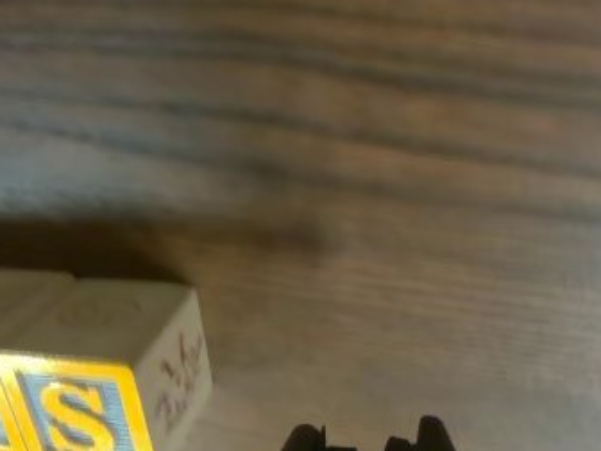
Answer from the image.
**Please report the distance between the lens and the spot at pixel (x=8, y=344).**
0.117 m

**Please estimate how far the spot at pixel (x=93, y=272) lies from the spot at pixel (x=448, y=249).**
0.082 m

**I'm trying to tell which is farther from the camera, the spot at pixel (x=317, y=425) or the spot at pixel (x=480, y=314).**
the spot at pixel (x=317, y=425)

**From the camera, how far is the spot at pixel (x=117, y=437)?**
0.116 m

**How far into the scene is the spot at pixel (x=448, y=249), counting from the camera?**
0.115 m

**how far is the spot at pixel (x=480, y=314) from the spot at pixel (x=589, y=6) in real life**
0.061 m

